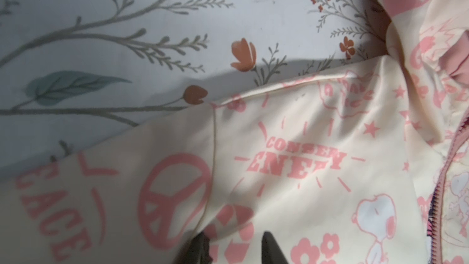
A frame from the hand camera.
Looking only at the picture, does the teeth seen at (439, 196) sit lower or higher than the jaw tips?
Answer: higher
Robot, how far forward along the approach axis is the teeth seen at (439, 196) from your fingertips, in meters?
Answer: 0.070
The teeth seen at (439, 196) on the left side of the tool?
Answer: no
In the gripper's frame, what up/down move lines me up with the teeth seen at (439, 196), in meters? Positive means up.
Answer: -0.044
